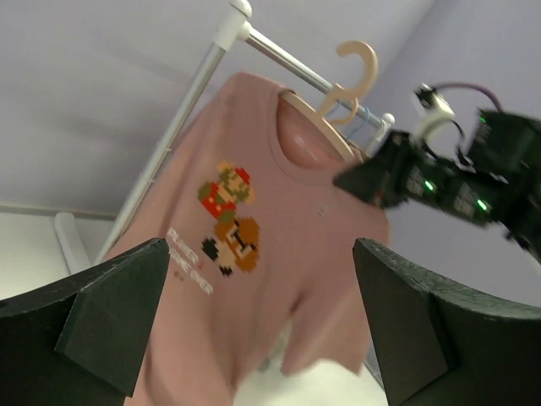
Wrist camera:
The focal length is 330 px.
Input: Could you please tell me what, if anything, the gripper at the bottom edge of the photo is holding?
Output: Nothing that can be seen; its jaws are open.
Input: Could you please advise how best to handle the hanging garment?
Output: Grip the fabric gently, without pulling or stretching it.
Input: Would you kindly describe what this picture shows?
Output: A pink shirt with pixel-art characters on the front hangs from a light-coloured hanger on a white rack, with a black robot arm reaching in from the right and open dark gripper jaws in the foreground.
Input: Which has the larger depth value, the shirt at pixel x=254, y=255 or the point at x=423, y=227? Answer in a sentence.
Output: It's the point at x=423, y=227.
